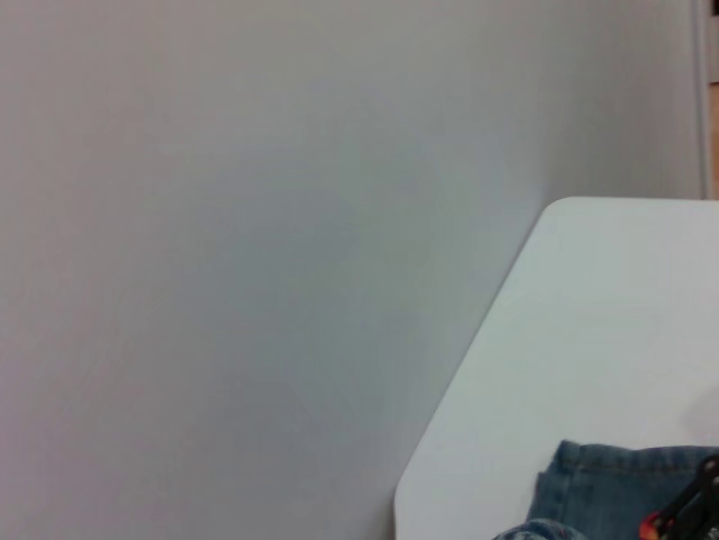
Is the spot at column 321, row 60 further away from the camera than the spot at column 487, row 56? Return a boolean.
False
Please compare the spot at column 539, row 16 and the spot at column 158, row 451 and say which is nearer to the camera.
spot at column 158, row 451
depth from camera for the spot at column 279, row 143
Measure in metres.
0.400
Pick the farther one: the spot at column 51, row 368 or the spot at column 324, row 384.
spot at column 324, row 384
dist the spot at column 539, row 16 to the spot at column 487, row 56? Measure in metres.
0.118
